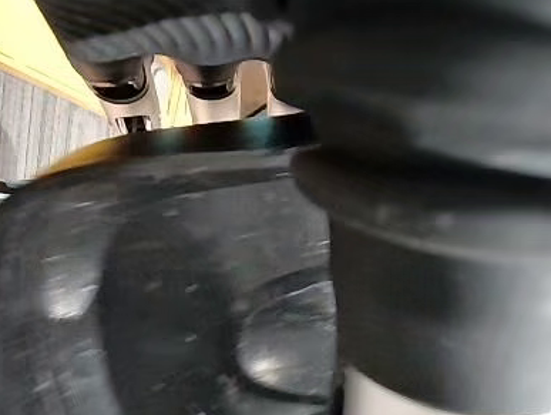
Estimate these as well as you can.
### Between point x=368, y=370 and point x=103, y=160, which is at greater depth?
Point x=103, y=160, it's more distant.

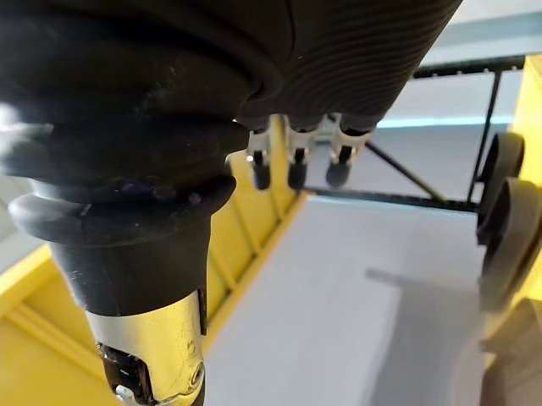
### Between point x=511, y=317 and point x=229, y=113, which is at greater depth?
Point x=511, y=317, it's more distant.

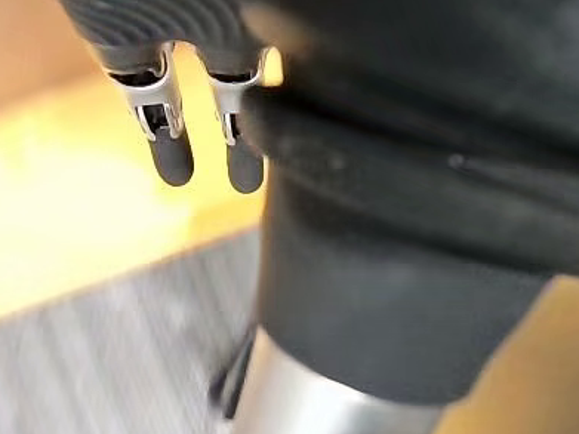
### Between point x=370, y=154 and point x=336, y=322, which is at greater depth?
Point x=336, y=322, it's more distant.

